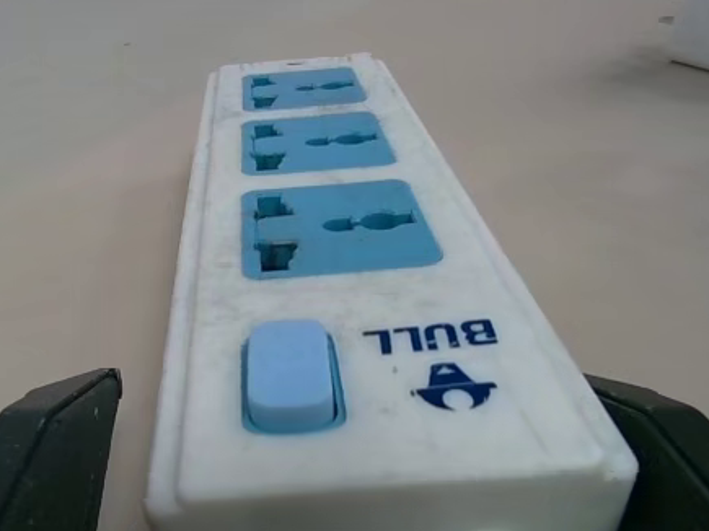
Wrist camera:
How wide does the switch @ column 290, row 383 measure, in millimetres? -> I'd say 10 millimetres.
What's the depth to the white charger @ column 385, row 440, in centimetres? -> 7.1 centimetres, roughly.
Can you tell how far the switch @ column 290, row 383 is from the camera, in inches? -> About 2.9 inches from the camera.
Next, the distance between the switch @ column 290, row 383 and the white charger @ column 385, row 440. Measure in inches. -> Somewhere around 0.5 inches.
